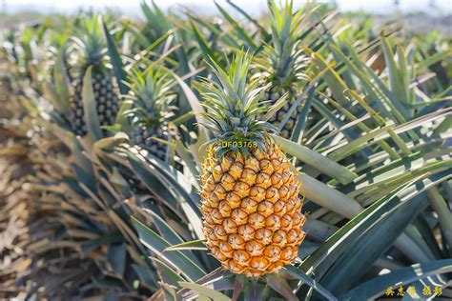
**depth from camera for the green unripe pineapple near x=99, y=78
In cm, please.**
165.2

**What's the range from the camera to the pineapple leaf near x=317, y=160, in cm?**
109.2

**How far is the pineapple crown near x=236, y=108 from me, looking through this camera, in cm?**
95.9

**How far does the camera sit from the ripe yellow pineapple near x=246, y=181, in cm?**
92.3

**More than 50 cm between the camera and the surface at x=288, y=178?**
Yes

